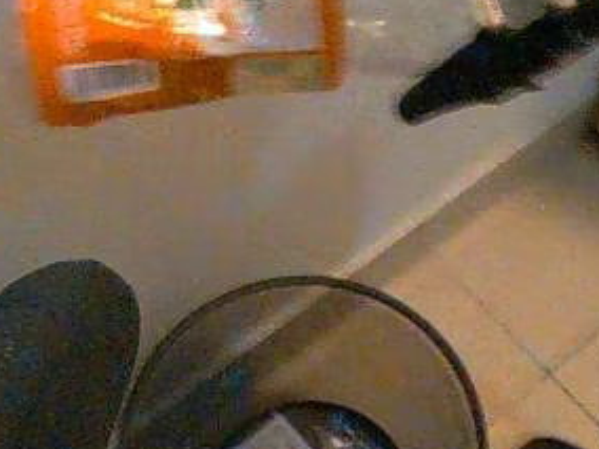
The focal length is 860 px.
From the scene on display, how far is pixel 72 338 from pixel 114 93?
0.619ft

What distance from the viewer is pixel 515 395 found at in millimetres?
809

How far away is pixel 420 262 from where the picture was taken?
2.791 feet

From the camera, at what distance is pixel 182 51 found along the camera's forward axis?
10.27 inches

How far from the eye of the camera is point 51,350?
0.08m

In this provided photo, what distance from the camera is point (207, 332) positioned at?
0.68m

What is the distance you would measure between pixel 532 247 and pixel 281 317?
11.27 inches

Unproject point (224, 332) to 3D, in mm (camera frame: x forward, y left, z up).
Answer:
(701, 61, -88)

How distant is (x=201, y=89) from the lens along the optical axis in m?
0.27

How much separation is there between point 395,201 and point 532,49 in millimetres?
528

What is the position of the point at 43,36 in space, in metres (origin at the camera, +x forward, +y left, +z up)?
(0.246, 0.073, 0.053)

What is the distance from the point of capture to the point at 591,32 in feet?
0.80

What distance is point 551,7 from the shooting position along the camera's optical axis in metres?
0.25

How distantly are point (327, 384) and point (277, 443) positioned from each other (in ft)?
0.23

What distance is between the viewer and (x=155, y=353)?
63.1cm

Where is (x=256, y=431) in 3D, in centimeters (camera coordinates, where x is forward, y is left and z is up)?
(78.1, 3.9, -18.9)
